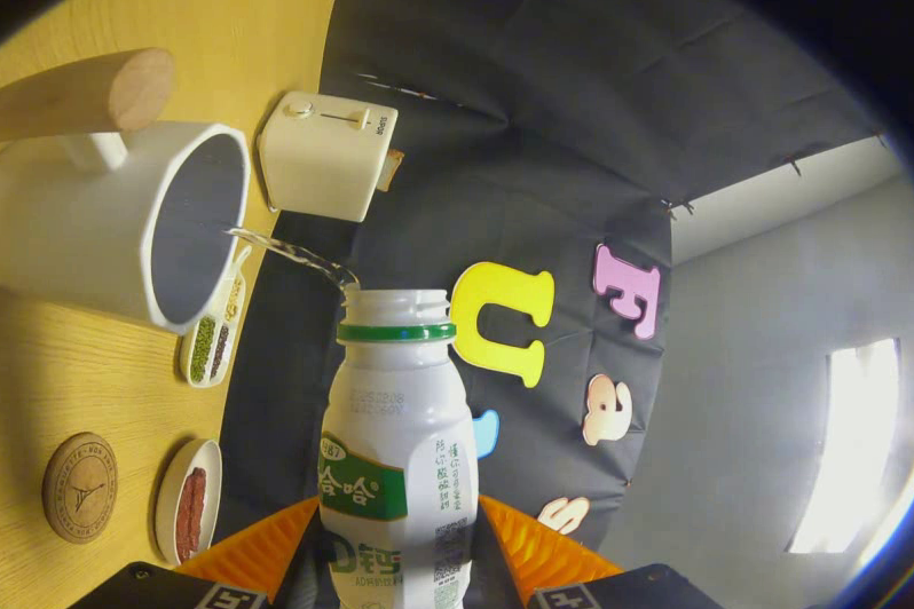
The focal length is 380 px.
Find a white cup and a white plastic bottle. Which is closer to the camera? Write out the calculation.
White cup: at (158, 199), depth ≈ 7.6 cm
White plastic bottle: at (398, 445), depth ≈ 10.1 cm
Comparison: 7.6 < 10.1
Answer: white cup
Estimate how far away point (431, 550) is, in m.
0.105
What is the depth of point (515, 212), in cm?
108.4
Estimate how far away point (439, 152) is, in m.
1.019
